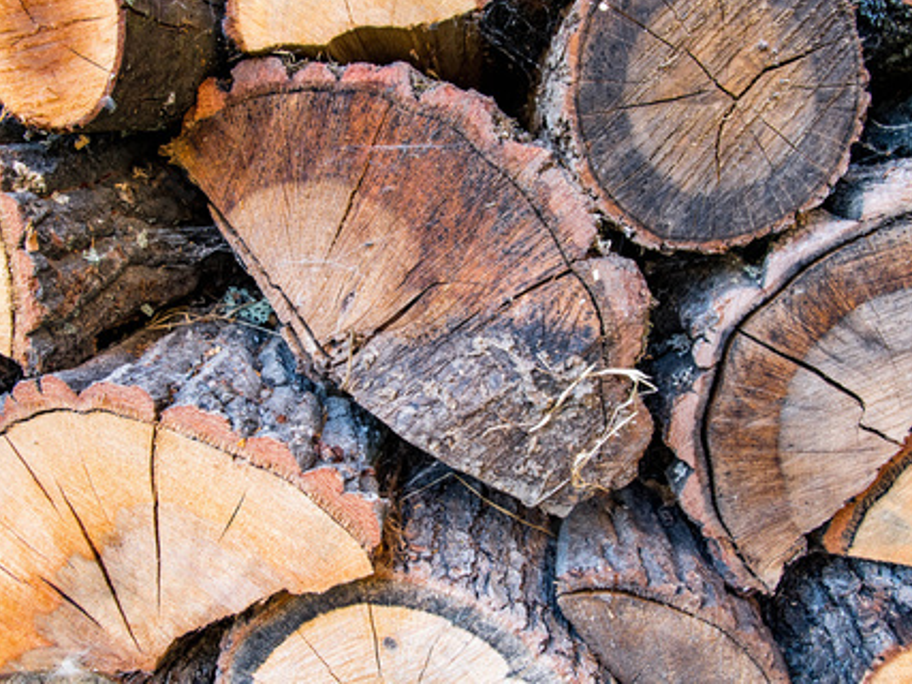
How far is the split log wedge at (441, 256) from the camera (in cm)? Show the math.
Edge pixels: (204, 84), (638, 469)
Physical size ≈ 31.7 cm
Size in pixels = sqrt((638 - 204)^2 + (469 - 84)^2) = 580 px
Focal length ≈ 1260 px
Distance = focal length * physical size / size in pixels = 1260 * 31.7 / 580 = 68.9 cm
